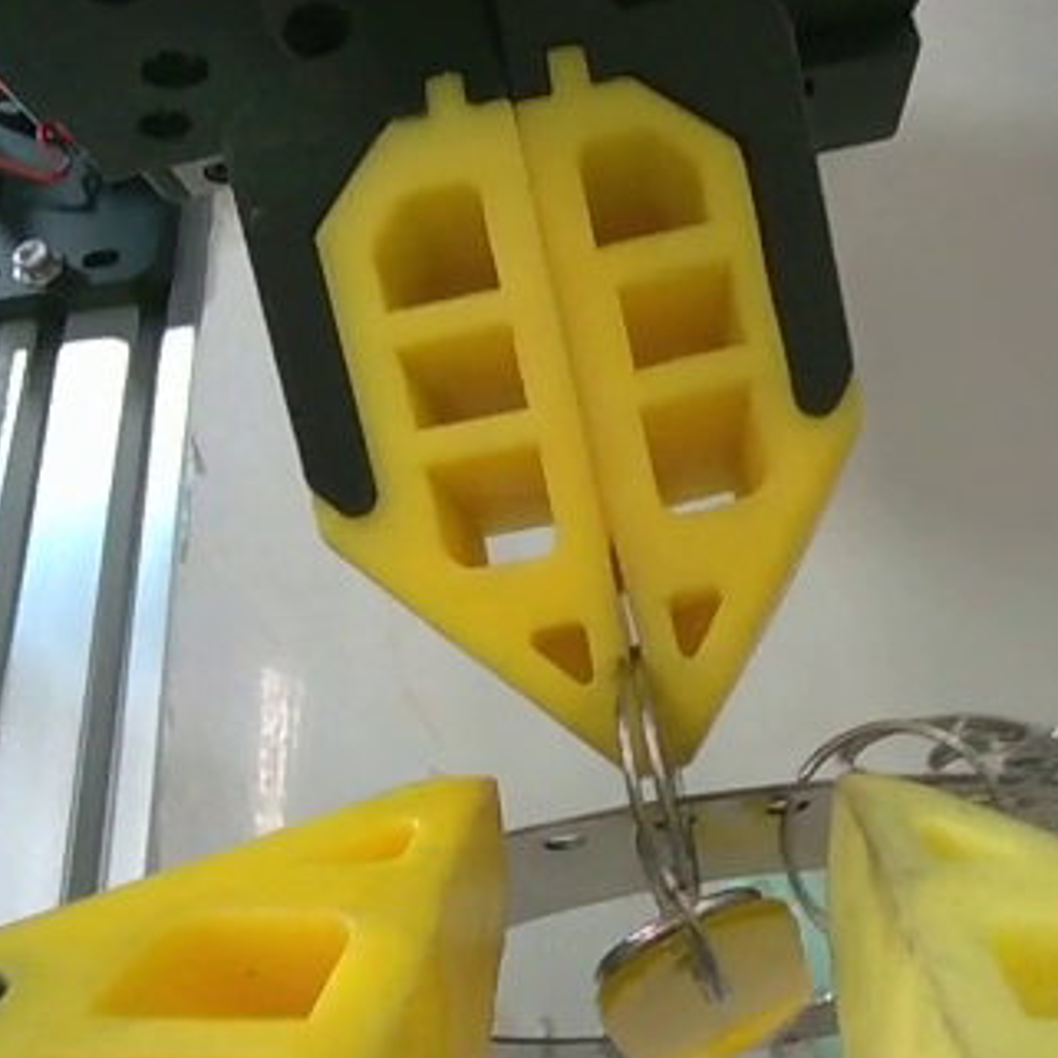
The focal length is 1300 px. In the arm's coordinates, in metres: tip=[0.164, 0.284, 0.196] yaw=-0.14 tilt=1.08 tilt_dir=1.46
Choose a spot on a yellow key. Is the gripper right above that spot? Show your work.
Yellow key: pixel (667, 1023)
Where the gripper would land: (678, 900)
Gap right in the image ≈ -0.002 m
Gap up in the image ≈ -0.007 m
Image right, in the arm's axes = (cos(yaw), sin(yaw)) = (cos(-0.14), sin(-0.14)) = (0.990, -0.140)
Image up, in the arm's axes = (-sin(yaw), cos(yaw)) = (0.140, 0.990)
Move = gap right × image right + gap up × image up = -0.002 × (0.990, -0.140) + (-0.007) × (0.140, 0.990) = (-0.003, -0.007) m
Goal = tip + move = (0.164, 0.284) + (-0.003, -0.007) = (0.161, 0.277) m
Length of the move = √((-0.003)² + (-0.007)²) = 0.008 m
Lined up (within 0.02 m)? 0.008 < 0.02, so yes
